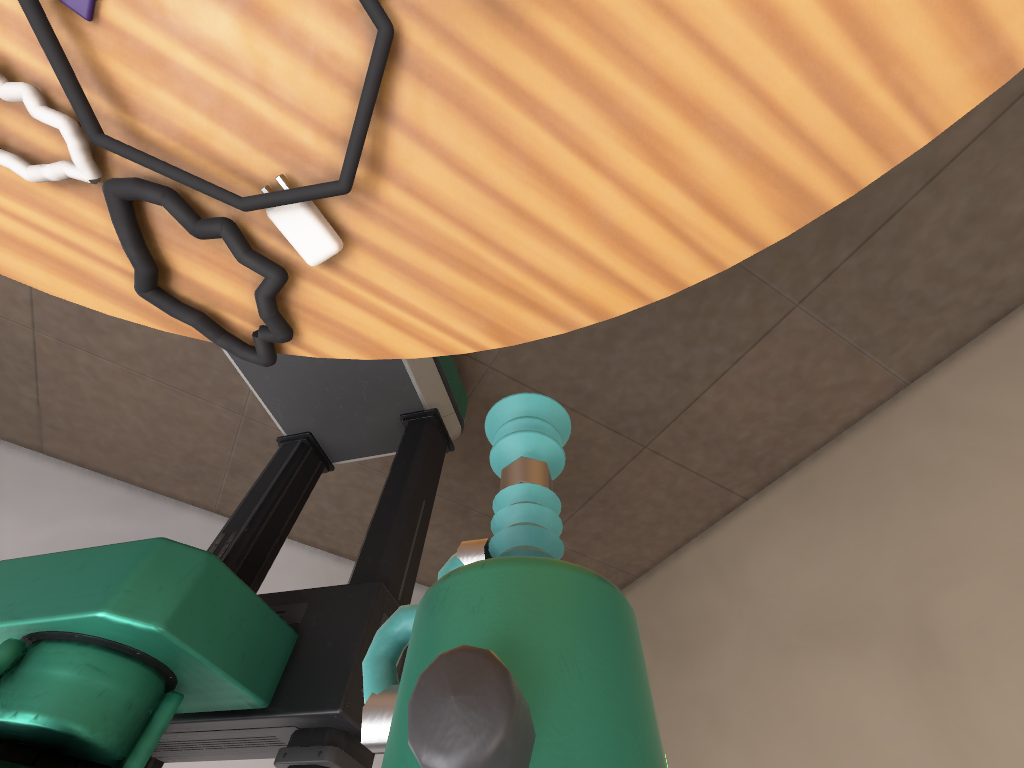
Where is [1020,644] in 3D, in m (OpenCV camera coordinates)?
(1.021, 0.523, 0.862)

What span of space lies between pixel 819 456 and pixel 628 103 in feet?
4.924

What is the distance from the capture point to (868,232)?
1.022 m

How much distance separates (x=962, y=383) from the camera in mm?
1145

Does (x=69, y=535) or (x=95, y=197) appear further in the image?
(x=69, y=535)

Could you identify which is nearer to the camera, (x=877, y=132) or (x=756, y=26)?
(x=756, y=26)

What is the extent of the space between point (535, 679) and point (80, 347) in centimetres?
180.0

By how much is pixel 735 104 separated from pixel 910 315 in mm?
1234

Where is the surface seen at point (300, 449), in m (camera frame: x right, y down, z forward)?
(-0.536, 0.166, 1.088)

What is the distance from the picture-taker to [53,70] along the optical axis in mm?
279

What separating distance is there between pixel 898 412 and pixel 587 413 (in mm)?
894

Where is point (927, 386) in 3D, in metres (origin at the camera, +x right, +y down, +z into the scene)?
(1.177, 0.007, 1.215)

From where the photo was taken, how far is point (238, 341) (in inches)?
15.97

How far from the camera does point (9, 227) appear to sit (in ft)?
1.185

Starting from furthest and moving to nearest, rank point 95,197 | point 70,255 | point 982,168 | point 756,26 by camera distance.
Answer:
point 982,168 → point 70,255 → point 95,197 → point 756,26

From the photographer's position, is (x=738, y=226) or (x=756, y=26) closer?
(x=756, y=26)

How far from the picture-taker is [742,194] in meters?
0.326

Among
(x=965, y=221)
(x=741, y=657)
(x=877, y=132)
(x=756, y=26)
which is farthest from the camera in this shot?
(x=741, y=657)

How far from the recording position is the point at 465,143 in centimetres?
31.4

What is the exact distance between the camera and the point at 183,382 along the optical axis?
1350 mm

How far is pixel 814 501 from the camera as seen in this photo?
1348 mm

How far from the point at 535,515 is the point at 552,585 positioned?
27mm

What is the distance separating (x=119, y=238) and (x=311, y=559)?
5.726ft
